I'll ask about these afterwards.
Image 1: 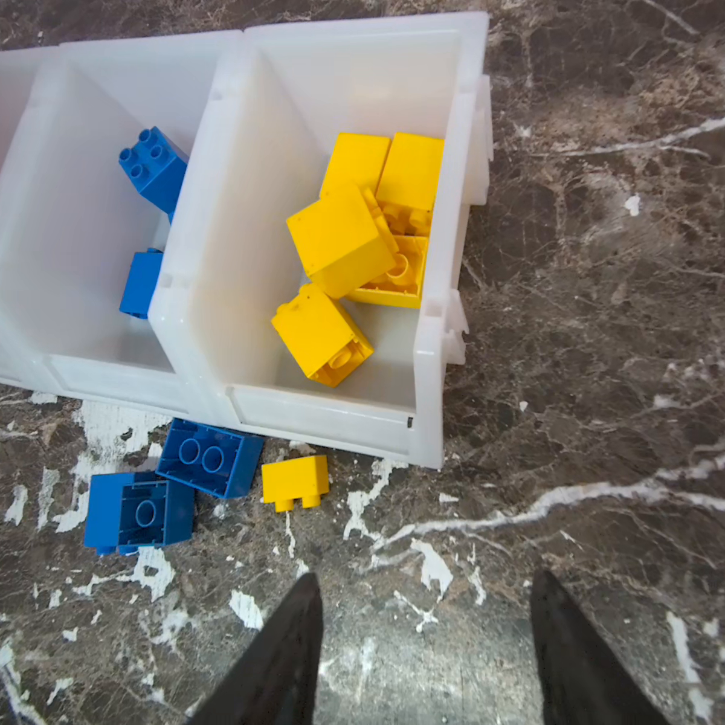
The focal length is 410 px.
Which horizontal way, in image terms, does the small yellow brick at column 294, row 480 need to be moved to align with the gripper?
Right.
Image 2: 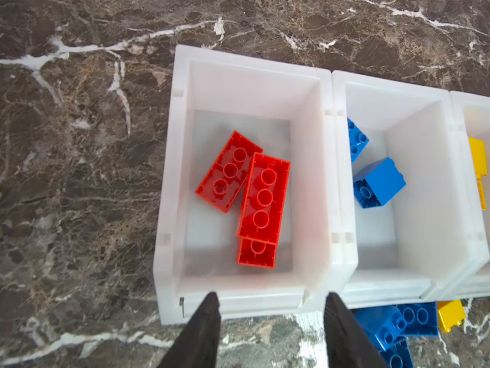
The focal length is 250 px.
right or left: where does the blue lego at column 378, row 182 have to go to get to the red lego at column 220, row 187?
Left.
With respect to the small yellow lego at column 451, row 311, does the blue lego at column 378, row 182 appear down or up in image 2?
Up.
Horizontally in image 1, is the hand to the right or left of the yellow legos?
Right.
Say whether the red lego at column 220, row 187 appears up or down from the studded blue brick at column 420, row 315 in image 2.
Up.
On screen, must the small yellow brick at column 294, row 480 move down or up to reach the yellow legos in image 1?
Up.
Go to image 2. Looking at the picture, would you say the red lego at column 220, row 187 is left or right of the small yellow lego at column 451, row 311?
Left.
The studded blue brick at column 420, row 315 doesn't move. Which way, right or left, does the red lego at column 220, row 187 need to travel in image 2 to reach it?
Right.
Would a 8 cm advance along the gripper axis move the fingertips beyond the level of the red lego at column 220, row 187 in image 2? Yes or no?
No.
